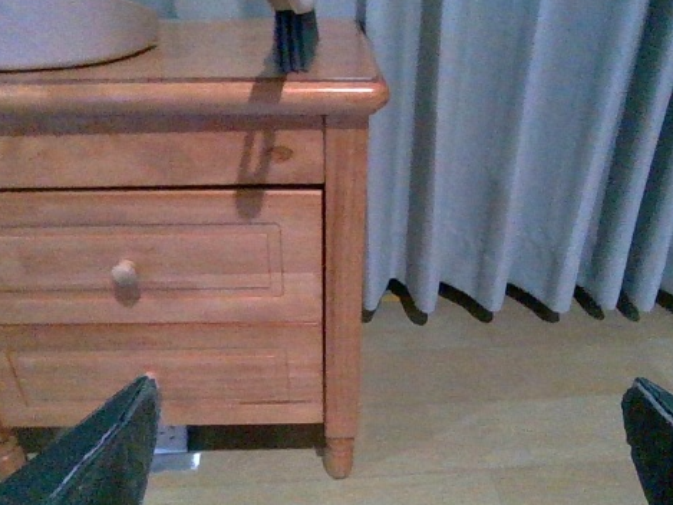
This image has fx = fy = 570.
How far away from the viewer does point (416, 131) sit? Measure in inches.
33.7in, roughly.
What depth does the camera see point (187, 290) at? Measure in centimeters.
It's 56.0cm away.
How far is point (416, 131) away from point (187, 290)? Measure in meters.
About 0.454m apart.
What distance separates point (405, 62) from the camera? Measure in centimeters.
Approximately 80.3cm.
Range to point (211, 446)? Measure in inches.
That's 30.4in.
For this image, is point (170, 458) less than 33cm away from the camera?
no
